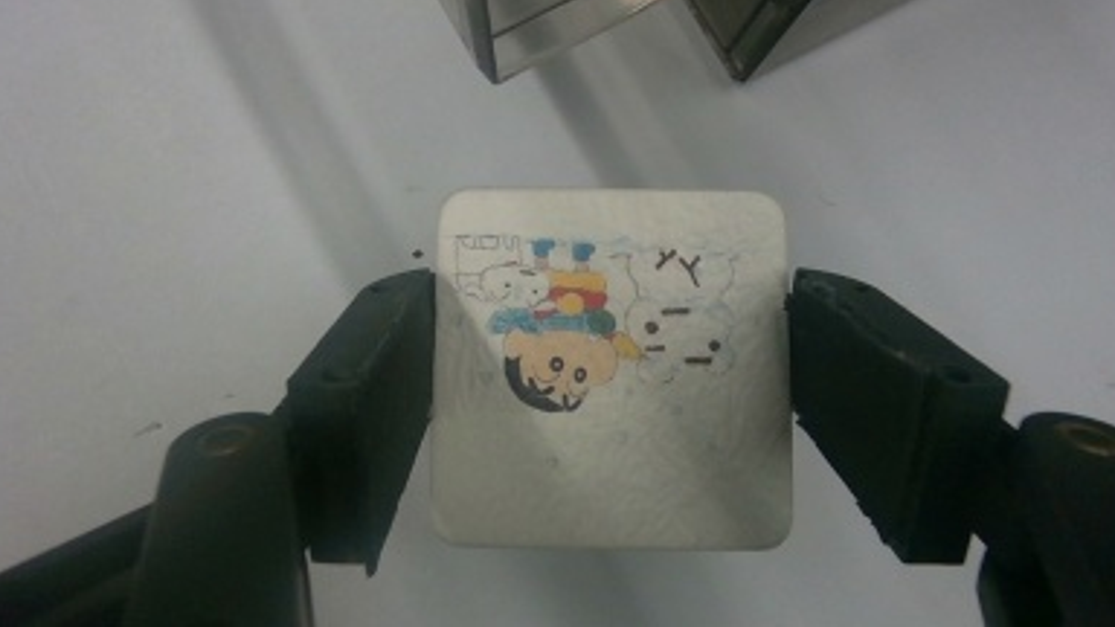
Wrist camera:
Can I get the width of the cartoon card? roughly 1.9 in
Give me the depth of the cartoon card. roughly 3.4 in
